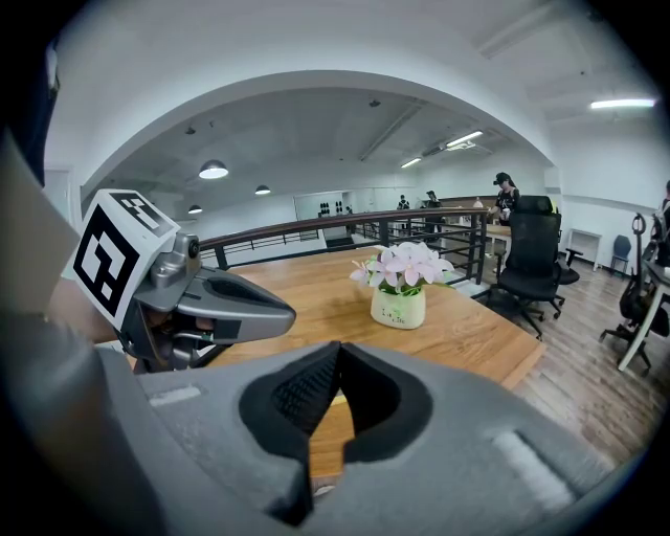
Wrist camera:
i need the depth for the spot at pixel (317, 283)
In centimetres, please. 60.8
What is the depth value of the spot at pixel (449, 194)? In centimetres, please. 453.1
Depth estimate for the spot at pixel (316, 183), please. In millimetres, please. 4898
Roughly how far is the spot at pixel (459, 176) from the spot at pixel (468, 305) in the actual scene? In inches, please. 234.0
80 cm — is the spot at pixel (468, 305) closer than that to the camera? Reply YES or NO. YES
